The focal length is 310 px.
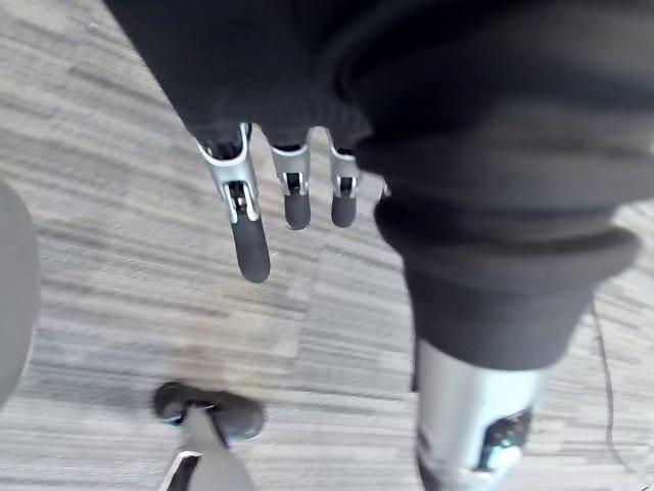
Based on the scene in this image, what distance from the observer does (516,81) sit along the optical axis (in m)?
0.05

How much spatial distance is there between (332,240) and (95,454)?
503mm

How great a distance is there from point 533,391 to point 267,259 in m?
0.11

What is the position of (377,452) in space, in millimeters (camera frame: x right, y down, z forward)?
(86, 409, 652)

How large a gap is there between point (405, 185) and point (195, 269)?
49.9 cm

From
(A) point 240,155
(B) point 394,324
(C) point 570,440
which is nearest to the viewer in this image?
(A) point 240,155

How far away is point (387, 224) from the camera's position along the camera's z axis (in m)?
0.07

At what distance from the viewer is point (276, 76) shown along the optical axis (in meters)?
0.07

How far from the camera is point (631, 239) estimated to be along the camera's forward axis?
2.41 inches

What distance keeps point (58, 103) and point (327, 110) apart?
1.772 ft

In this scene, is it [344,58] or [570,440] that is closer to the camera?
[344,58]

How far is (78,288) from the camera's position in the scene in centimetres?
44.7

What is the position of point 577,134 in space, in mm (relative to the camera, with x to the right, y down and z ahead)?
(38, -19, 49)

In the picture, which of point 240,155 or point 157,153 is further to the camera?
point 157,153

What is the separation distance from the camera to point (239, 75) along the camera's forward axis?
73 mm

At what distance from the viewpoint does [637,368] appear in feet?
3.34

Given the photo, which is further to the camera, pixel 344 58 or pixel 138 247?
pixel 138 247

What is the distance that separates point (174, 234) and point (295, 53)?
0.49m

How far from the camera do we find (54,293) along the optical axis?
43.7 centimetres

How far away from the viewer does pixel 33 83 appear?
0.41 m

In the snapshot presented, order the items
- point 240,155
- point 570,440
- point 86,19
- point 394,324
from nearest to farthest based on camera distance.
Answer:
point 240,155 → point 86,19 → point 394,324 → point 570,440

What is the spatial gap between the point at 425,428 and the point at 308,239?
479 mm

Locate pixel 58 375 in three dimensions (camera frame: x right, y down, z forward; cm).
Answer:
(-40.4, 17.2, 44.8)
